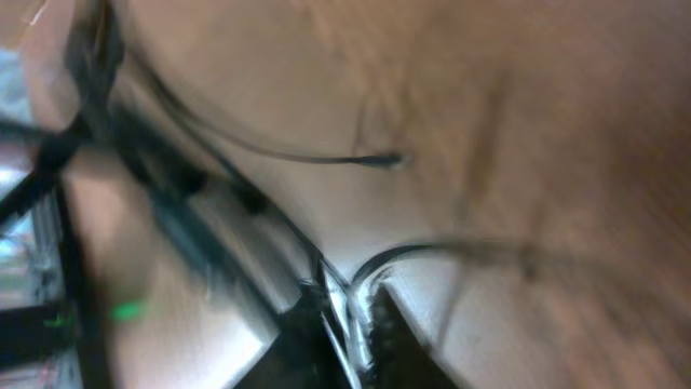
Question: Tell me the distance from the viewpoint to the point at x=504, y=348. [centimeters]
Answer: around 20.7 centimeters

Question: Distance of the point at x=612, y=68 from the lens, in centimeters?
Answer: around 20.4 centimeters

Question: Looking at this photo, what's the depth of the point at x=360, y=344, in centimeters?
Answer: around 24.6 centimeters

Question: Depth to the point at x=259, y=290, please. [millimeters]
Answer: around 294 millimeters

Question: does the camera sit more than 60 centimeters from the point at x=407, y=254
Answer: no

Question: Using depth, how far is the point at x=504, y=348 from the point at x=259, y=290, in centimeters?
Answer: around 18.8 centimeters

